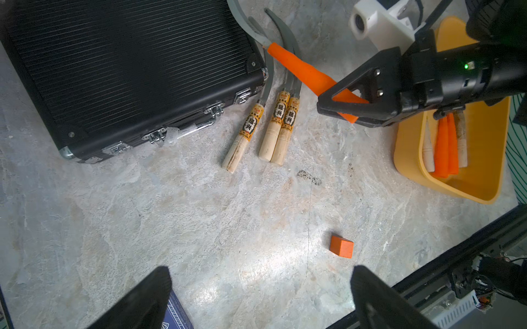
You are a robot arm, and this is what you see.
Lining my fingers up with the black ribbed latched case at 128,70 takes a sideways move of 17.3 centimeters to the left.
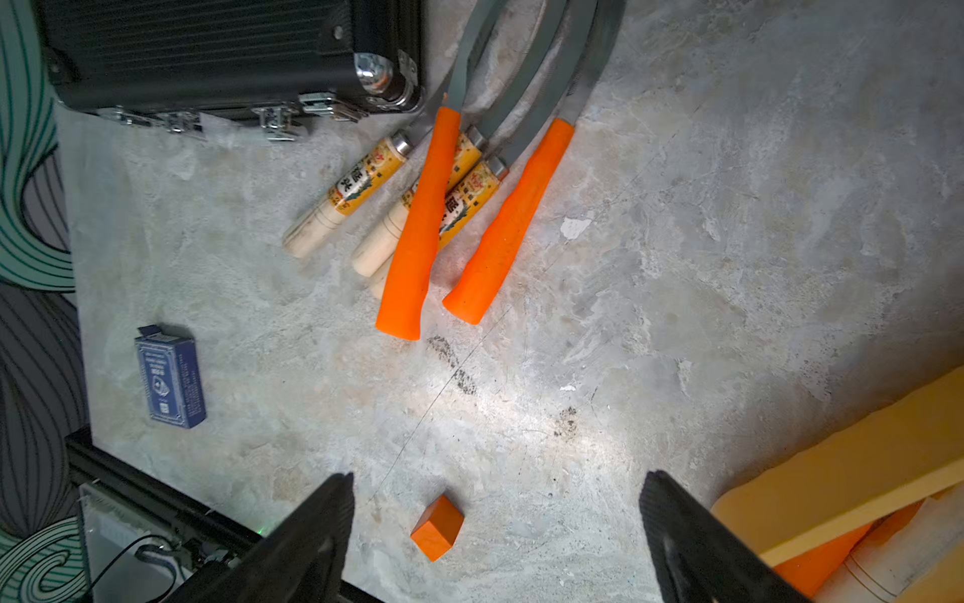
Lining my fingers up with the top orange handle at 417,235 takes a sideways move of 4.9 centimeters to the left.
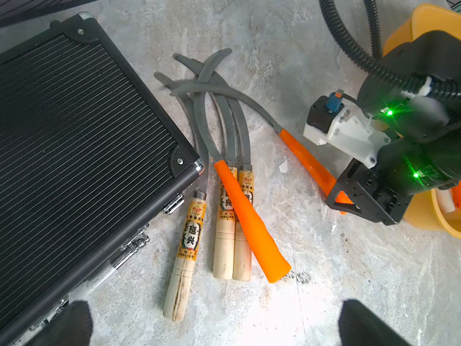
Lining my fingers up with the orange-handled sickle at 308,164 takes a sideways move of 13.7 centimeters to the right.
